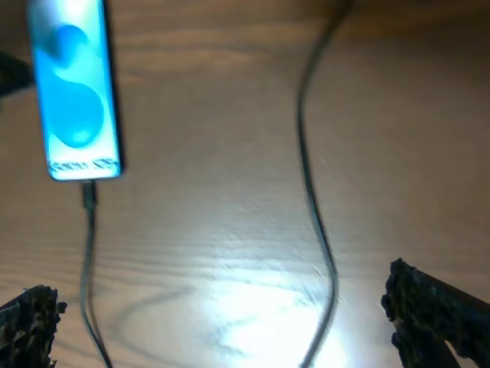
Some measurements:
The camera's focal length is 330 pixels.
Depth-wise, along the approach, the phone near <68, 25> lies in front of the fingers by 9.0 inches.
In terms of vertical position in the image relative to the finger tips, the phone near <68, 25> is further up.
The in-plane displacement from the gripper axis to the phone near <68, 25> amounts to 4.5 inches to the left and 3.0 inches up.
